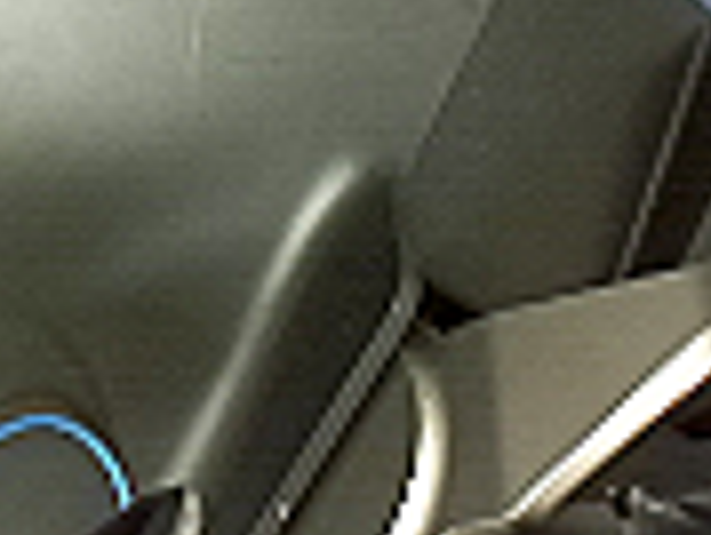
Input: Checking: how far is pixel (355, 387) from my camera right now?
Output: 28.1 centimeters
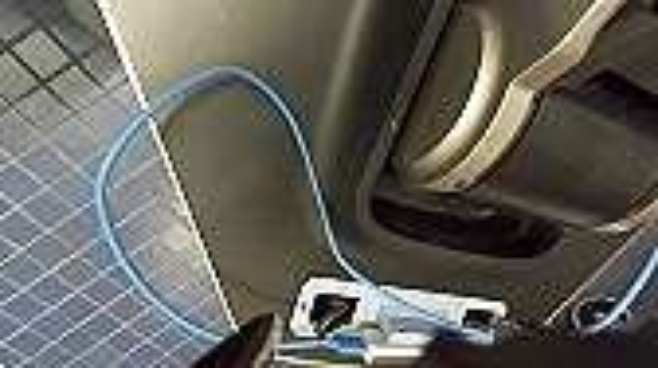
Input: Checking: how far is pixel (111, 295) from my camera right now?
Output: 61.8 centimeters
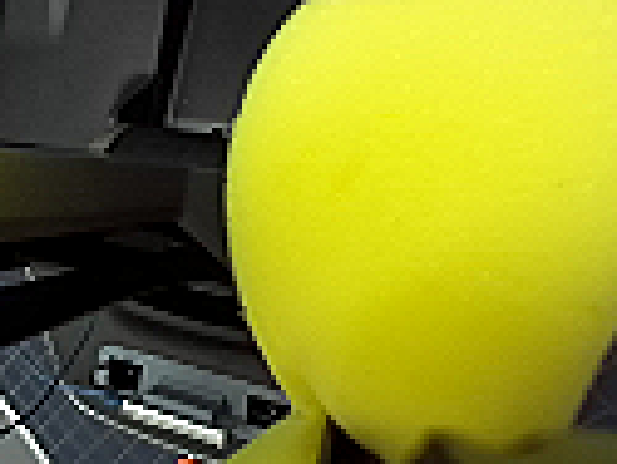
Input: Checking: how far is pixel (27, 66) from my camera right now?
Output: 47.2 centimeters
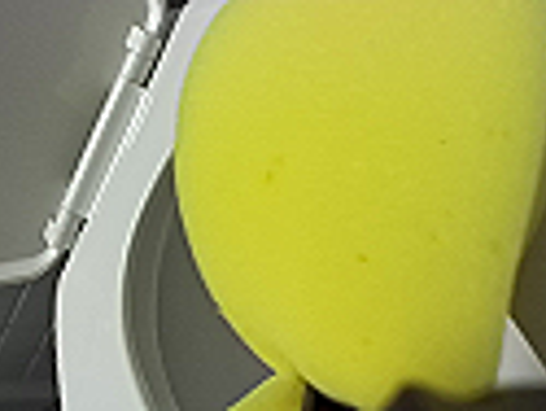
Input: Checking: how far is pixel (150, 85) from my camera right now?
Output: 32.5 centimeters
